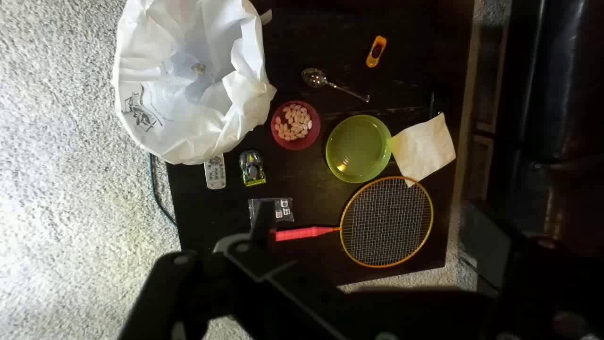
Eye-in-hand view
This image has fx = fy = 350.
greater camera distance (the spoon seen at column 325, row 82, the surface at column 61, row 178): the surface at column 61, row 178
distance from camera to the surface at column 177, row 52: 68.8 cm
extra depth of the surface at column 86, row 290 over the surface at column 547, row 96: 31.9 cm
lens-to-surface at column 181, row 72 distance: 74.0 cm
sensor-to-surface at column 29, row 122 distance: 114.0 cm
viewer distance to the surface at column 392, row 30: 85.2 cm
